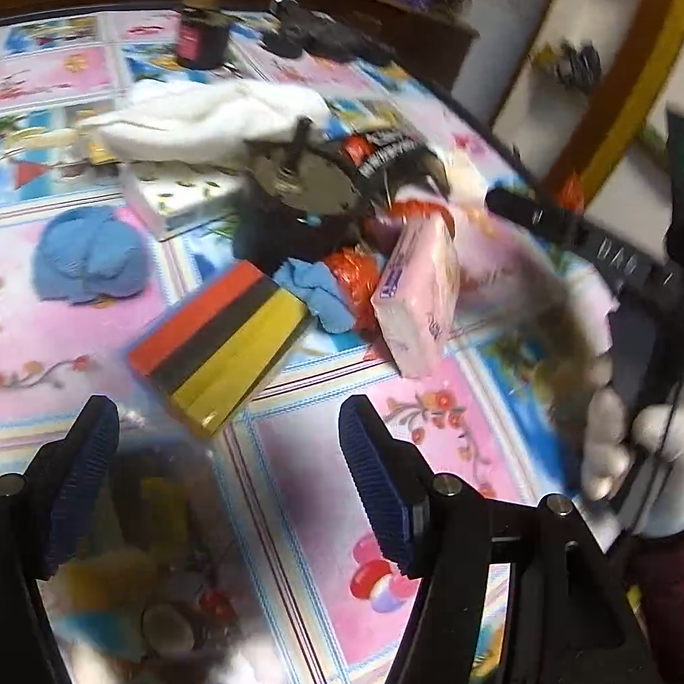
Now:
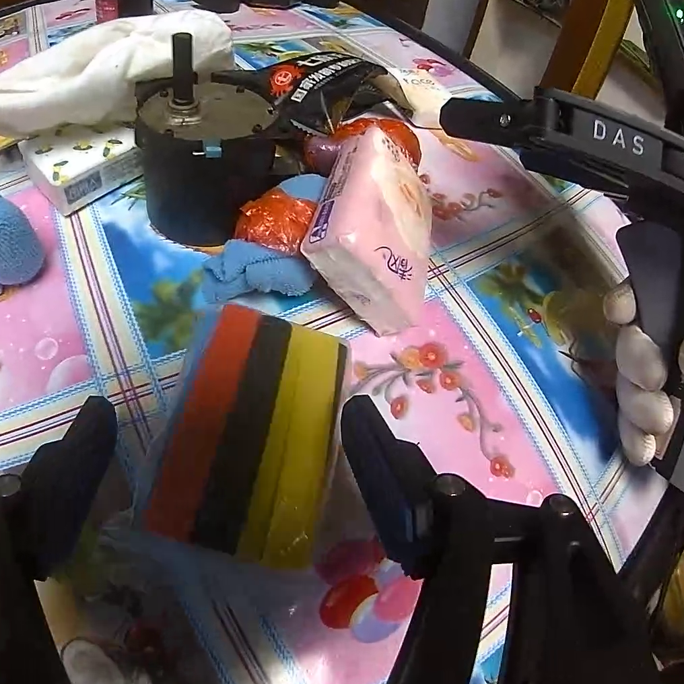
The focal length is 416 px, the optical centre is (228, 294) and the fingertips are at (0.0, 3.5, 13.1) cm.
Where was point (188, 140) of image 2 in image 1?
[294, 207]
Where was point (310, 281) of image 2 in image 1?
[352, 325]
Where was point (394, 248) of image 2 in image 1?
[435, 314]
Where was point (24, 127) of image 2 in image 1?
[139, 156]
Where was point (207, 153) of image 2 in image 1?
[308, 221]
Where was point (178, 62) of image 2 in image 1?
[297, 142]
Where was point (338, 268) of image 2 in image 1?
[394, 322]
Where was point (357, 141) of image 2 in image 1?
[422, 223]
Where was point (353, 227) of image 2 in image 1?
[414, 294]
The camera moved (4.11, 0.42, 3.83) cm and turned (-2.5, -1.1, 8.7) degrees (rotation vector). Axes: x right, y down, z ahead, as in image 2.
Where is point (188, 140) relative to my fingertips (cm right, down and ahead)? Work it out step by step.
Same point in image 1: (294, 207)
Lens distortion: small
With the camera's turn undone = (294, 207) rotated by (2.5, 1.1, -8.7) degrees = (287, 178)
Parallax in x = 287 - 188 = 99 px
Pixels from centre = 287 - 228 = 59 px
Depth = (focal length * move right - pixels from centre * move ahead) / parallax = (416 * 4.11 - 59 * 3.83) / 99 = (1709.76 - 225.97) / 99 = 1483.79 / 99 = 15.0 cm
Right of the camera: about -1.5 cm
Down from the camera: about -5.8 cm
Offset = (right, down, depth) - fingertips = (-1.5, -5.8, 15.0) - (0.0, 3.5, 13.1) = (-1.5, -9.3, 1.9) cm
Would the fingertips close on that exact spot? no
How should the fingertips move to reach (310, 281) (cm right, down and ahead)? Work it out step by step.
Same point in image 1: (352, 325)
Lens distortion: too large to triangulate
Estimated depth: about 16.2 cm
Right of the camera = (x - centre x) * depth / focal length = (310 - 228) * 16.2 / 416 = 3.2 cm
Down from the camera = (y - centre y) * depth / focal length = (281 - 294) * 16.2 / 416 = -0.5 cm
Offset = (right, down, depth) - fingertips = (3.2, -0.5, 16.2) - (0.0, 3.5, 13.1) = (3.2, -4.0, 3.1) cm
Would the fingertips close on that exact spot? no
